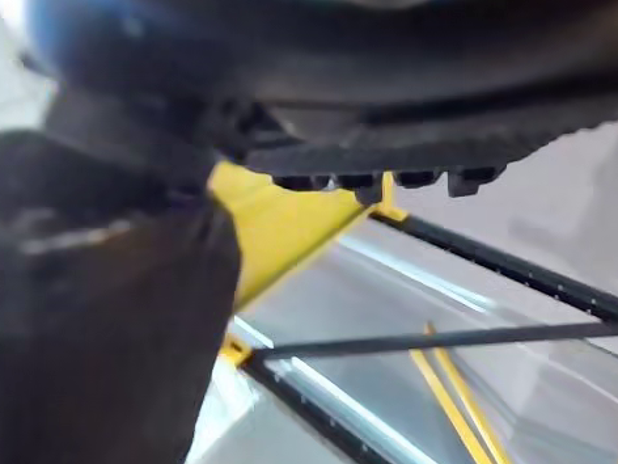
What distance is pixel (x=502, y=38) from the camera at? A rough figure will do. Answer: In camera coordinates, pixel (x=502, y=38) has a depth of 2 in.
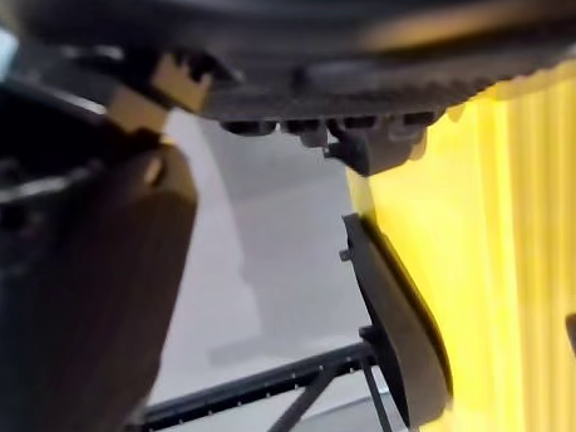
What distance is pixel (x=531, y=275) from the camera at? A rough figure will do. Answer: In camera coordinates, pixel (x=531, y=275) has a depth of 7 in.
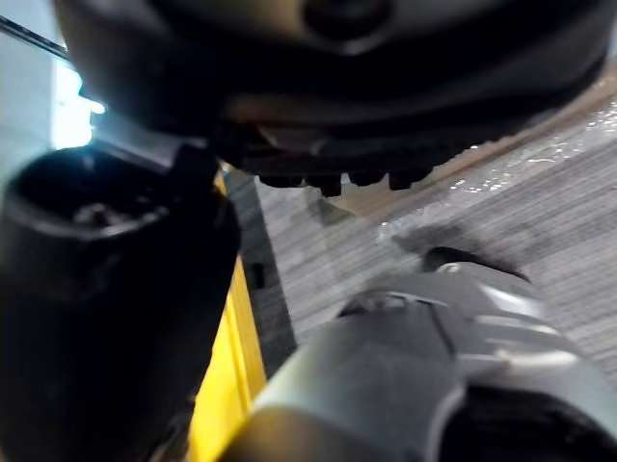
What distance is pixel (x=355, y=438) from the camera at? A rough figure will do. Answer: In camera coordinates, pixel (x=355, y=438) has a depth of 3 in.
